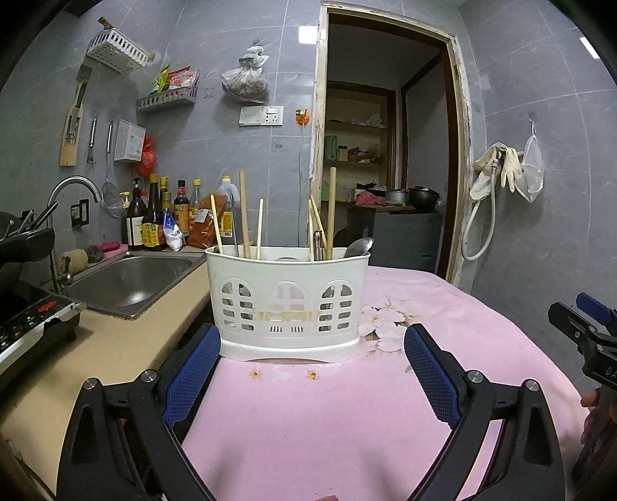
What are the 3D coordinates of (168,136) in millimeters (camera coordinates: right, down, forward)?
(-600, -527, 774)

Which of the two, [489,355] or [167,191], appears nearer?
[489,355]

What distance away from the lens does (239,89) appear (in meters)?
0.675

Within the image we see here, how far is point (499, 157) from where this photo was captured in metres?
0.689

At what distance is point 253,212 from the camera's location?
88.8 cm

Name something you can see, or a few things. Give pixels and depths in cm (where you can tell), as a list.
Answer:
- steel sink (127, 281): 60.5 cm
- metal utensil handle (317, 245): 29.2 cm
- beige counter (127, 347): 22.7 cm
- white slotted utensil holder (287, 305): 23.9 cm
- induction cooker (27, 324)
- metal spoon (359, 247): 26.4 cm

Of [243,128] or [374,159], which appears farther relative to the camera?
[374,159]

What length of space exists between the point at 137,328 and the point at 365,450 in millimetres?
332

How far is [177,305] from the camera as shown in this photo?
359 millimetres

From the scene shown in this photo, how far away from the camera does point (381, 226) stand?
4.224 feet

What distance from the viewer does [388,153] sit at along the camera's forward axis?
1980mm

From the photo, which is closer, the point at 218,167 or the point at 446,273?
the point at 218,167

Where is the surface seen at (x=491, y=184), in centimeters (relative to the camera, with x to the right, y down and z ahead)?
(76.2, -31.9, 73.6)

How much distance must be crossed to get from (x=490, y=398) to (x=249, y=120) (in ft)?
3.233

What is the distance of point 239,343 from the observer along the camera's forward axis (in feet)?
0.836

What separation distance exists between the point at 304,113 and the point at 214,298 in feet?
2.637

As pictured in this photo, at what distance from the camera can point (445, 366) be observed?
7.2 centimetres

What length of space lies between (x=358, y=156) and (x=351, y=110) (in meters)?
0.504
